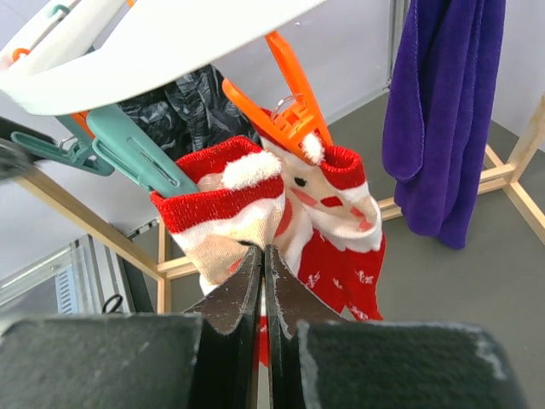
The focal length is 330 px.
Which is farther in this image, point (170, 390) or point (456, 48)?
point (456, 48)

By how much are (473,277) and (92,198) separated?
2.152 feet

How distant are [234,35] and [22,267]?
2.559 ft

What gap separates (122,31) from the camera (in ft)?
0.33

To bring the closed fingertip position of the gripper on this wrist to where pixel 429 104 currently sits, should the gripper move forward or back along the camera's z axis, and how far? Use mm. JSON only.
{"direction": "forward", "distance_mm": 122}

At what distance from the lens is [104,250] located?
656mm

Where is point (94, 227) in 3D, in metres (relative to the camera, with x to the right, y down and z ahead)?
(-0.236, 0.027, 0.441)

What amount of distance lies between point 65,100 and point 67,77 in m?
0.01

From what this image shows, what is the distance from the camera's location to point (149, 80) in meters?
0.11

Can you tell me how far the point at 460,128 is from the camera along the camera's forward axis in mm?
288

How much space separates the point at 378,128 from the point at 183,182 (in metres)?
0.59

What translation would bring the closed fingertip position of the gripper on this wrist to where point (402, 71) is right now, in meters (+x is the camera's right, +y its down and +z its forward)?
(0.102, -0.123, 0.101)

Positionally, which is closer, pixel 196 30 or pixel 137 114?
pixel 196 30

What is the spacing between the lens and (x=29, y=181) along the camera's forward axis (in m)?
0.36

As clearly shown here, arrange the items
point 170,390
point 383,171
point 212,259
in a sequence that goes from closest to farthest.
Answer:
point 170,390 → point 212,259 → point 383,171

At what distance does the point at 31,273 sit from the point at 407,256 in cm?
71.4

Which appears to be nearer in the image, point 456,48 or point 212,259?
point 212,259

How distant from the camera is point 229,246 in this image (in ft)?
0.46

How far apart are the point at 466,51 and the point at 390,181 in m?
0.36

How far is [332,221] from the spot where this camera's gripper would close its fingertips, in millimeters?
43

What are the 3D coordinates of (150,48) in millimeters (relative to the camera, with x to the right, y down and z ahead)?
(-37, -48, 101)

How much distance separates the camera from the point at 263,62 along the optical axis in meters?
0.60

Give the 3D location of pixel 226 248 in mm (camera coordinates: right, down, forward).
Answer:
(-19, 17, 141)

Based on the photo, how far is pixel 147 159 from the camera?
13.9cm

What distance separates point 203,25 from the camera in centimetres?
9.6

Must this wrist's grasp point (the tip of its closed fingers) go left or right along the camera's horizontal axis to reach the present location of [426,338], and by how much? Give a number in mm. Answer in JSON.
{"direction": "right", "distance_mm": 19}

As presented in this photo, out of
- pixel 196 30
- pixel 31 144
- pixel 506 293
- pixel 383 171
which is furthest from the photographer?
pixel 383 171
